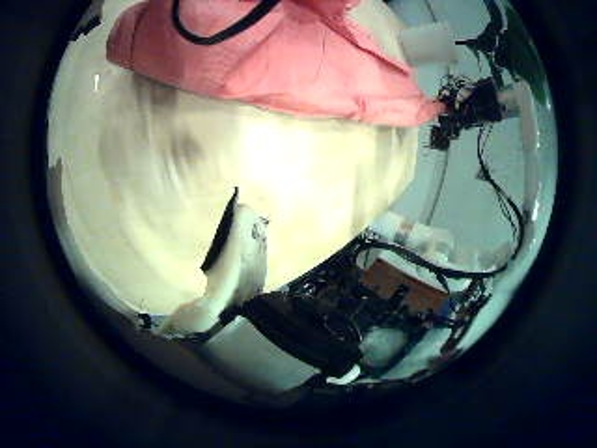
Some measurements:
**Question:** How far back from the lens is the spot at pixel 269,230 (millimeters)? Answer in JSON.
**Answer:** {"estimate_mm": 187}

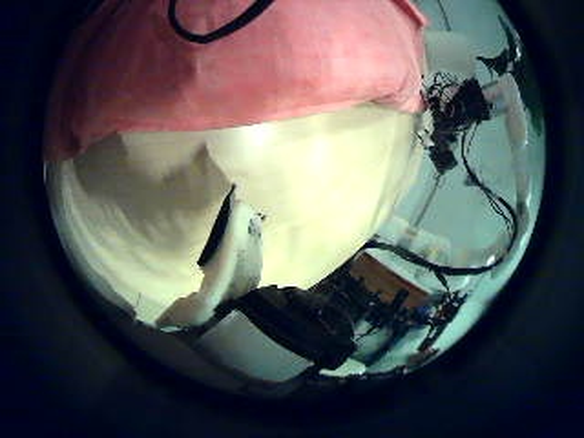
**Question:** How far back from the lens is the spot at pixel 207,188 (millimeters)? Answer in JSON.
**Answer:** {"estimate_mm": 64}

